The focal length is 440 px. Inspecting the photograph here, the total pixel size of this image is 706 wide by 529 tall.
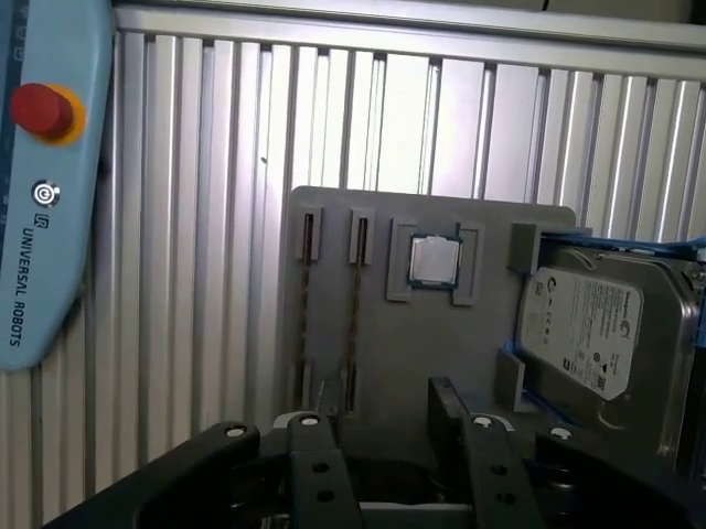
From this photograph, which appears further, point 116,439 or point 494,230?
point 116,439

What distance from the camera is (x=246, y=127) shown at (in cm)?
30.5

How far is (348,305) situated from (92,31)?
23.7 centimetres

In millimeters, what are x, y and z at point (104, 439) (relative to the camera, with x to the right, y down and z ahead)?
(-190, 129, 328)

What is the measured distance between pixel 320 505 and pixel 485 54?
311 mm

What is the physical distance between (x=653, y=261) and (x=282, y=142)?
0.233 meters

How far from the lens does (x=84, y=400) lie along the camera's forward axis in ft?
1.066

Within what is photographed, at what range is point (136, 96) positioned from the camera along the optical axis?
300 mm

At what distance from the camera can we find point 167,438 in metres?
0.329

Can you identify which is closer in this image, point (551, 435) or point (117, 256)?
point (551, 435)

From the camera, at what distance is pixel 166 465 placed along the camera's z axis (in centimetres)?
9.1

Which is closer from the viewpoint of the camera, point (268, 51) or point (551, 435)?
point (551, 435)

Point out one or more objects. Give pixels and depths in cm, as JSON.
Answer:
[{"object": "pale blue pendant", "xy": [43, 243], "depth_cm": 27.8}, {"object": "chip", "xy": [432, 262], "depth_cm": 30.1}, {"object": "ram", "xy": [354, 321], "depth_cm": 31.2}, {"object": "drive", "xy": [591, 331], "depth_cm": 23.0}]

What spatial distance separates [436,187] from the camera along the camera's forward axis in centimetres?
31.2

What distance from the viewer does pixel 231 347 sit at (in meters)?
0.324

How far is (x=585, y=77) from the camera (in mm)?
306

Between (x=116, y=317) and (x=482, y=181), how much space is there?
28.6cm

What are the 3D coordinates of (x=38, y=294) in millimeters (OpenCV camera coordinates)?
(-207, 16, 282)
